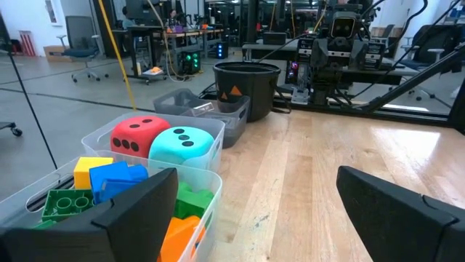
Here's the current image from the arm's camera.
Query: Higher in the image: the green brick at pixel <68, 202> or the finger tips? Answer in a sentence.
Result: The finger tips are higher in the image.
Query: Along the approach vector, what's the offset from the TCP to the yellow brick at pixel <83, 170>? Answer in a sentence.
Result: The yellow brick at pixel <83, 170> is 144 mm ahead.
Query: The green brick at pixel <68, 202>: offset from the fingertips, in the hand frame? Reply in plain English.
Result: 188 mm to the left, 99 mm down and 112 mm forward, gripper frame.
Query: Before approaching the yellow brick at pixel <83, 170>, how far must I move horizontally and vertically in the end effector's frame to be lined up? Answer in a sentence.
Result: Aligning the claw with the yellow brick at pixel <83, 170> in the end effector's frame takes 187 mm to the left and 79 mm down.
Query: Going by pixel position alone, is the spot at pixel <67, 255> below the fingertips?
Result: Yes.
